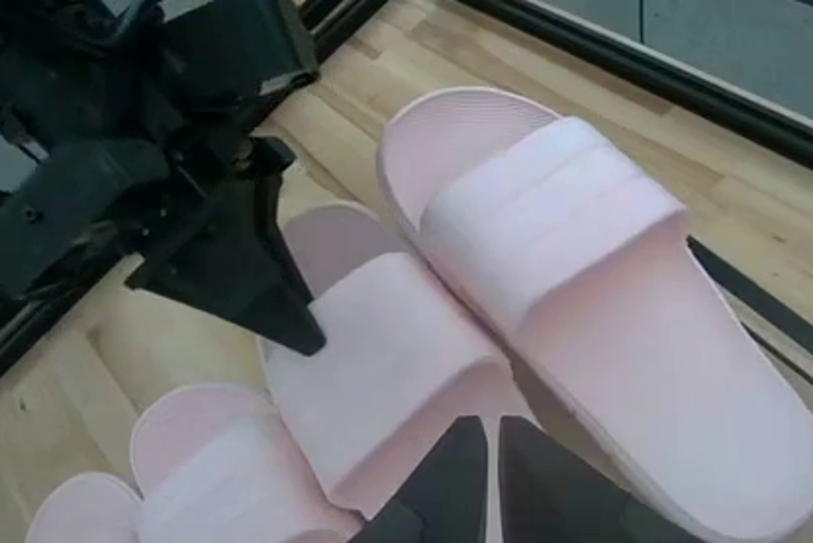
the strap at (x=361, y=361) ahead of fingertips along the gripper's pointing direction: 15.5cm
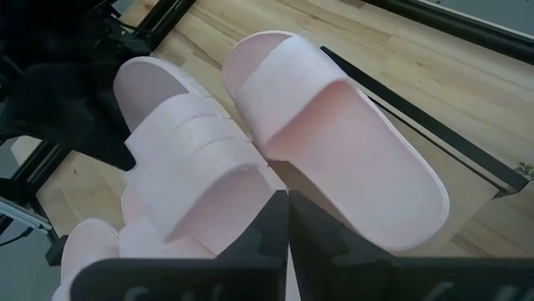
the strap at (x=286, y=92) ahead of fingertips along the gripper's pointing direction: 15.1cm
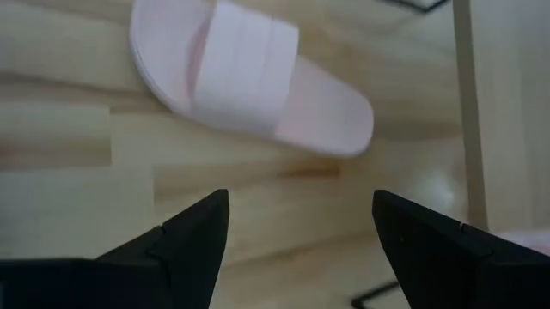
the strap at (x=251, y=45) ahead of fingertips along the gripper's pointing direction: 13.4cm
